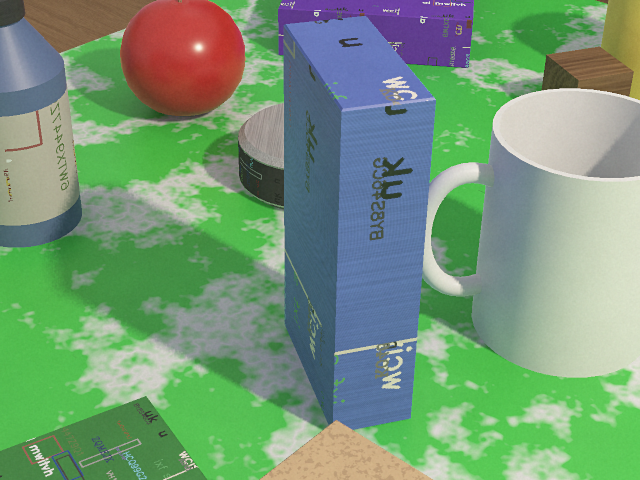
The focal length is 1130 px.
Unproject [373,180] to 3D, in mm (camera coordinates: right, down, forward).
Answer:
(21, -24, 448)

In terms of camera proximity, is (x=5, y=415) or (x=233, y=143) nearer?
(x=5, y=415)

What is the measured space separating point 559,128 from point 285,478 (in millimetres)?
262

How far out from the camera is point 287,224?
1.784ft

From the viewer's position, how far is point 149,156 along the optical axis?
2.393ft

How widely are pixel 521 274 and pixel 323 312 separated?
0.101 metres

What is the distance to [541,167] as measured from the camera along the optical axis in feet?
1.646

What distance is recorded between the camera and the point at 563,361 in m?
0.550

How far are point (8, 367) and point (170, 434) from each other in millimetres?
112

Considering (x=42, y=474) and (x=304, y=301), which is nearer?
(x=42, y=474)

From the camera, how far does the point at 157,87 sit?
0.734 m

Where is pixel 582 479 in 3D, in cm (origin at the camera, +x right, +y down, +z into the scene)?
(11.5, 10.5, 49.8)

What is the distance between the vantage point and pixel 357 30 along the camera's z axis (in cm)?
48.8

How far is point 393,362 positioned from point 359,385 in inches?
0.73

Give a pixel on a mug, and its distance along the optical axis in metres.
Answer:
(555, 233), 0.513 metres

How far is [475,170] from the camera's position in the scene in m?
0.530

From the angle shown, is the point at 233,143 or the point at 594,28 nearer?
the point at 233,143

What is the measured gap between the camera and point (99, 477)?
0.467 metres
